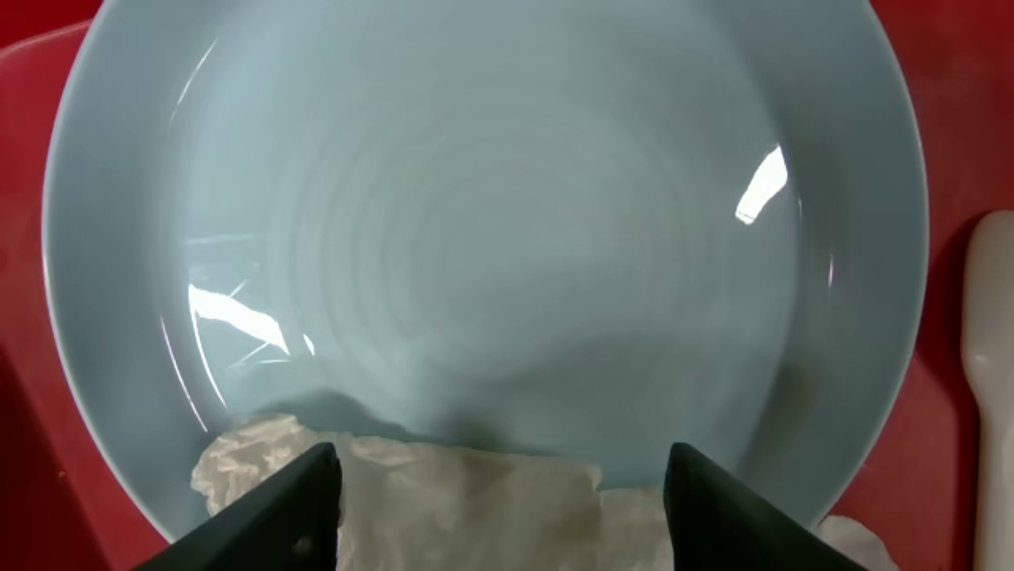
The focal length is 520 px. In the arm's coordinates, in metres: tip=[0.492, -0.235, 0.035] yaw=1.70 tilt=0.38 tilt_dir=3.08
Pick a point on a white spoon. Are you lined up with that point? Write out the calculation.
White spoon: at (987, 343)
Going straight down, the gripper lands at: (493, 408)
Error right in the image ~ 0.130 m
Error up in the image ~ 0.016 m
Image right, in the arm's axes = (cos(yaw), sin(yaw)) = (cos(1.70), sin(1.70)) = (-0.129, 0.992)
Image up, in the arm's axes = (-sin(yaw), cos(yaw)) = (-0.992, -0.129)
Move = error right * image right + error up * image up = 0.130 * (-0.129, 0.992) + 0.016 * (-0.992, -0.129) = (-0.033, 0.127) m
New position = tip + move = (0.492, -0.235) + (-0.033, 0.127) = (0.459, -0.108) m
Distance to move = sqrt((-0.033)**2 + 0.127**2) = 0.131 m
Lined up (within 0.02 m)? 0.131 >= 0.02, so no
